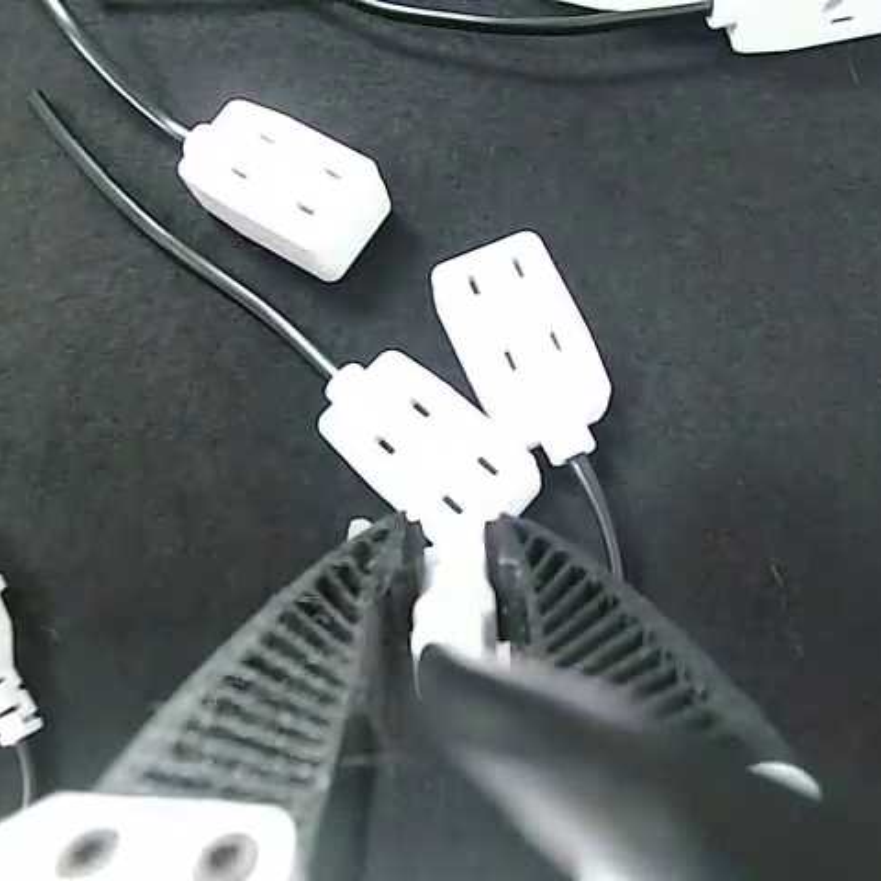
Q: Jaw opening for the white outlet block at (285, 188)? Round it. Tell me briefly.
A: Just about 3 centimetres.
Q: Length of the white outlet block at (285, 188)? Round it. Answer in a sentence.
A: My estimate is 6 centimetres.
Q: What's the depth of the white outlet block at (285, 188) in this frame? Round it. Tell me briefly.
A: About 21 centimetres from the camera.
